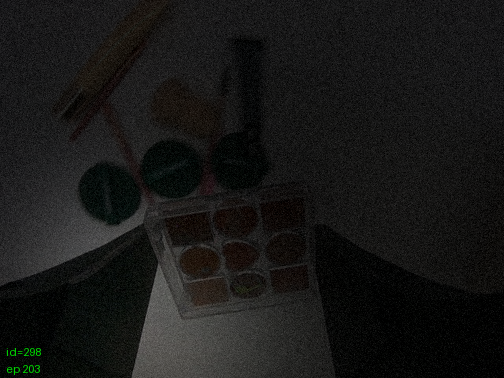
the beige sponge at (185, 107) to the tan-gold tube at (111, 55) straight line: 2.8 inches
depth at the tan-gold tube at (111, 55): 9.4 inches
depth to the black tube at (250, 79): 10.1 inches
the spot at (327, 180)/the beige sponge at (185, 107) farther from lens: The spot at (327, 180)
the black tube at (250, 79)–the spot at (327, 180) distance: 4.5 inches
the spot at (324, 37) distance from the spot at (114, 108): 7.5 inches
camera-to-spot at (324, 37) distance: 10.5 inches
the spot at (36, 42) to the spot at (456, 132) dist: 14.9 inches
